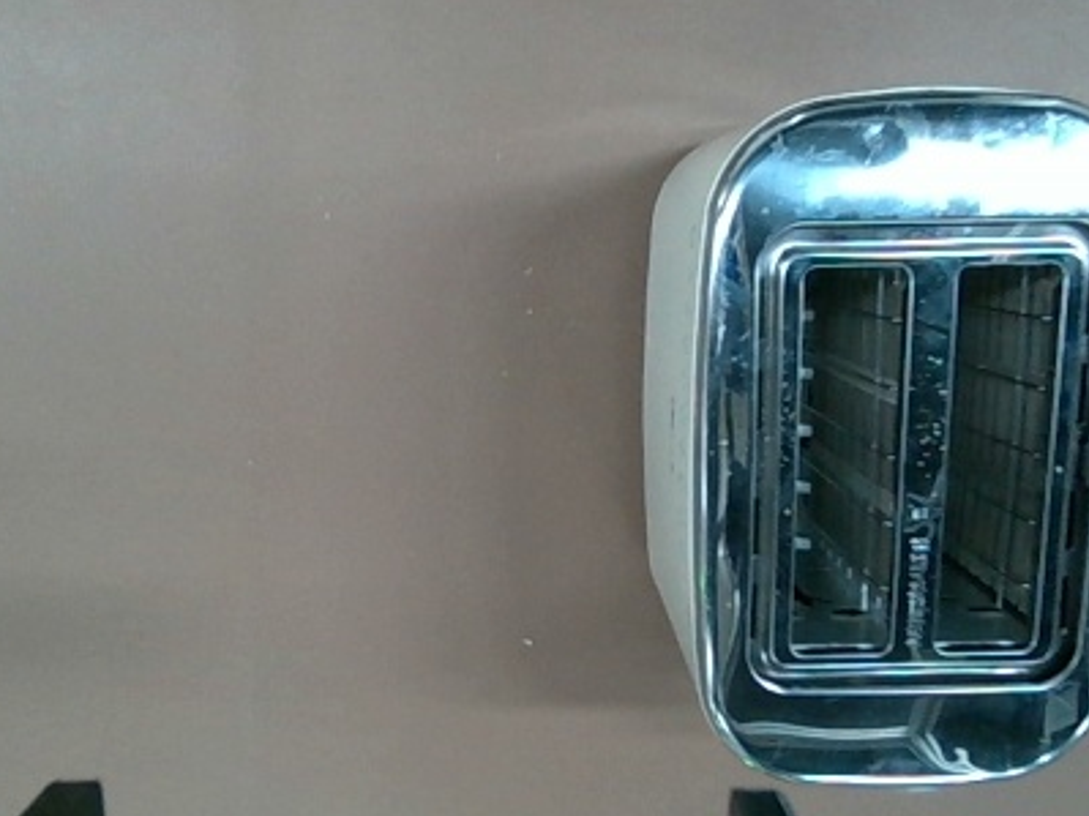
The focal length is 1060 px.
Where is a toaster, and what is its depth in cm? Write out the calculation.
Location: (926, 440)
Edges: (880, 781), (905, 91)
Size in the image = √((905 - 880)² + (781 - 91)²) = 690 px
Physical size ≈ 24.4 cm
Depth = focal length · physical size / size in the image = 1060 · 24.4 / 690 = 37.5 cm
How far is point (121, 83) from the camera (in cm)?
51.8
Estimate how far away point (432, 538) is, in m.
0.559
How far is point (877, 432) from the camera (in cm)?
38.9
